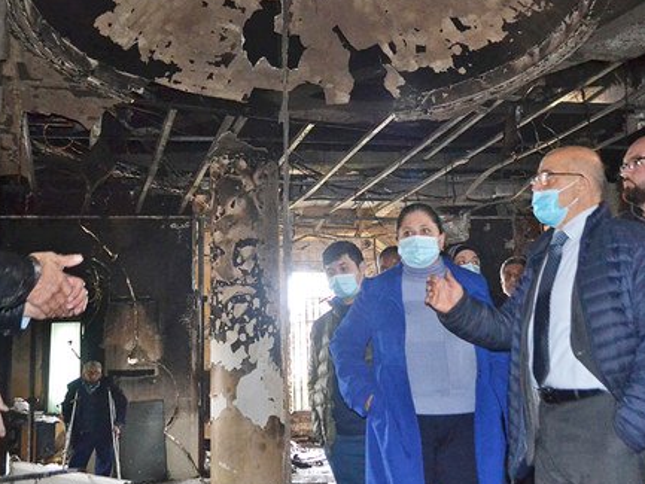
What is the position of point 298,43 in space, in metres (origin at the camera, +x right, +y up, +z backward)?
(-0.10, 0.87, -3.15)

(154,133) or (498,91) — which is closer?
(498,91)

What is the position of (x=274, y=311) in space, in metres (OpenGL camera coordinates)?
(-0.56, -0.82, -8.58)

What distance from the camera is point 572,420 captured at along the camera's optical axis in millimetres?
2538

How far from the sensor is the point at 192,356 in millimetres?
12277

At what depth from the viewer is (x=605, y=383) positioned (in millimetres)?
2461

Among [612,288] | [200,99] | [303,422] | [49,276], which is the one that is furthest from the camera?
[303,422]

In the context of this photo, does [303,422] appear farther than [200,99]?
Yes

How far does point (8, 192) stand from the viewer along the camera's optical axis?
12284mm

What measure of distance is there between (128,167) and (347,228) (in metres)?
6.35

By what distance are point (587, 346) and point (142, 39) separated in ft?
6.53

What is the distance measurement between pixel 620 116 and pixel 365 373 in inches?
288

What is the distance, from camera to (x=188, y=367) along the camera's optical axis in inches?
482

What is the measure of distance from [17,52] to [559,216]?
11.1ft

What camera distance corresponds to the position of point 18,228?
1232cm

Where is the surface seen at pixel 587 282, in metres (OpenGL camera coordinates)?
(0.96, -0.15, -2.60)

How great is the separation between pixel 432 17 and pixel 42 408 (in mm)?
11062

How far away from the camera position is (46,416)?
38.5 feet

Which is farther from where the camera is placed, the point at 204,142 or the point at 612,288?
the point at 204,142

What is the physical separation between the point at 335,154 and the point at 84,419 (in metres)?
5.00

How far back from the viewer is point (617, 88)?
836cm

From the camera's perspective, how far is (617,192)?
33.7ft

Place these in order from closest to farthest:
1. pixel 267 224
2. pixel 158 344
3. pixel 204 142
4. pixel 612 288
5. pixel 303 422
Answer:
pixel 612 288
pixel 267 224
pixel 204 142
pixel 158 344
pixel 303 422
